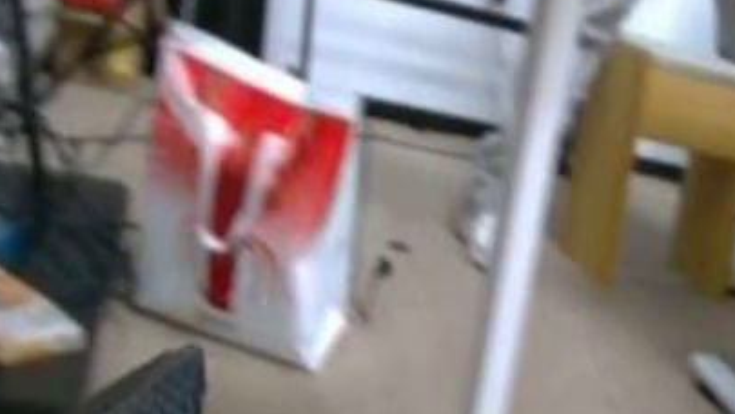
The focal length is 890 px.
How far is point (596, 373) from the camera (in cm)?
158.0
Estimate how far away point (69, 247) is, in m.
1.23
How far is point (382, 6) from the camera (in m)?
2.82
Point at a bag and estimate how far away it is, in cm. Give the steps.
Location: (251, 164)
Opposite edges: (145, 185), (356, 208)
Size in the image = sqrt((356 - 145)^2 + (208 - 185)^2) = 212 px
Real size ≈ 30.5 cm
Distance from the camera = focal length * real size / size in the image = 890 * 30.5 / 212 = 128.0 cm
